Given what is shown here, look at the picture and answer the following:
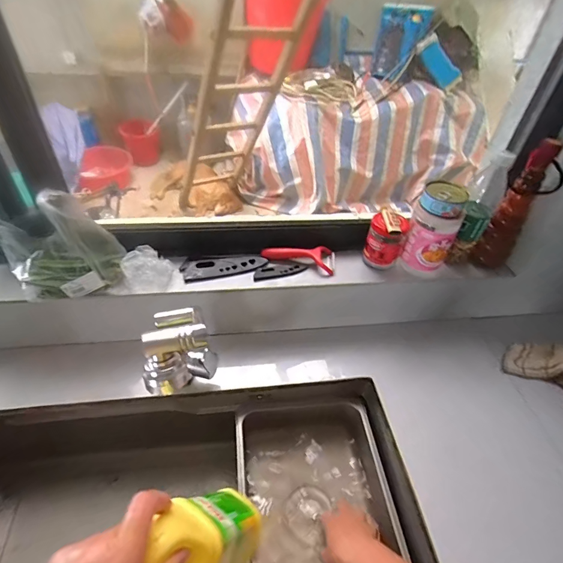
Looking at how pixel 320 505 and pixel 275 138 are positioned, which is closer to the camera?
pixel 320 505

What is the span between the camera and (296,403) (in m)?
0.67

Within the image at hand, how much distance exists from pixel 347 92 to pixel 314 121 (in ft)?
1.11

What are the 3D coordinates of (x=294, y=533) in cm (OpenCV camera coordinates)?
(2.1, 41.5, 59.5)

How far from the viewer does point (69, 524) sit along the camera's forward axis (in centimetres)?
66.9

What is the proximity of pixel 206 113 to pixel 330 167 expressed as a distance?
116.1cm

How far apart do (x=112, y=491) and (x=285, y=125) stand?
240.5cm

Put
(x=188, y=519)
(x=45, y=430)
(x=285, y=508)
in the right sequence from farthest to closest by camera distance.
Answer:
(x=45, y=430)
(x=285, y=508)
(x=188, y=519)

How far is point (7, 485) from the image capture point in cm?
65.5

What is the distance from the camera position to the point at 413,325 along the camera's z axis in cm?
73.8

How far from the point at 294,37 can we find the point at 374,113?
1184 mm

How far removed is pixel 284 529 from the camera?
59.3 centimetres

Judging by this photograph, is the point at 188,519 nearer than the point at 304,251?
Yes

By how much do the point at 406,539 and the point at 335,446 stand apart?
0.620 feet

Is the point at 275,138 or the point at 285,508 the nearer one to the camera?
the point at 285,508

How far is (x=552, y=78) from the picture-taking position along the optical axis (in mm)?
564

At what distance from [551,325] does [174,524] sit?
83.5 cm

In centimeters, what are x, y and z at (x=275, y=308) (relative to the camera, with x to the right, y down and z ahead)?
(-1.3, 5.4, 72.9)

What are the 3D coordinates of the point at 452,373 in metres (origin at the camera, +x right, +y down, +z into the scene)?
(0.342, 0.183, 0.720)

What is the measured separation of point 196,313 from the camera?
1.835 feet

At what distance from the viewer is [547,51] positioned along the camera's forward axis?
0.59m

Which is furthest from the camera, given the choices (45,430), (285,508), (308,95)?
(308,95)

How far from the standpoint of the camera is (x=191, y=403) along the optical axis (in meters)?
0.65
